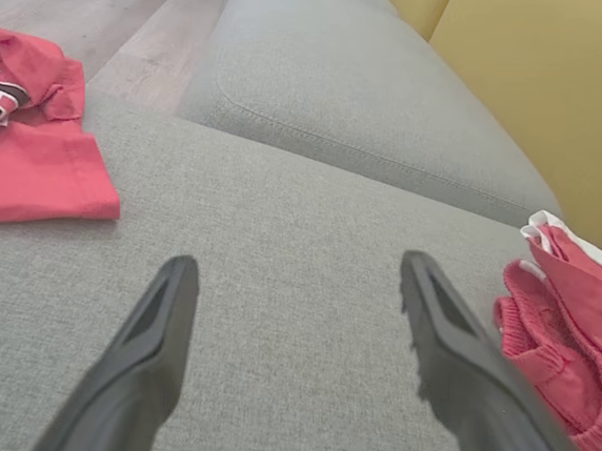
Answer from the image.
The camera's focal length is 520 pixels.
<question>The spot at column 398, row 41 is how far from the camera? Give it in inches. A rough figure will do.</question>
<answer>45 in.</answer>
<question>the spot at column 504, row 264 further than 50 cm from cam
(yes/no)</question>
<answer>No.</answer>
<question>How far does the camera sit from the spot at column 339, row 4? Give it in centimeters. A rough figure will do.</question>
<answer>123 cm.</answer>
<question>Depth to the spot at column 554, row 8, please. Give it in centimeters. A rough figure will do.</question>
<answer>101 cm.</answer>
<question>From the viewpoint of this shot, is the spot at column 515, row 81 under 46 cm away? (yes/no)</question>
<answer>No.</answer>
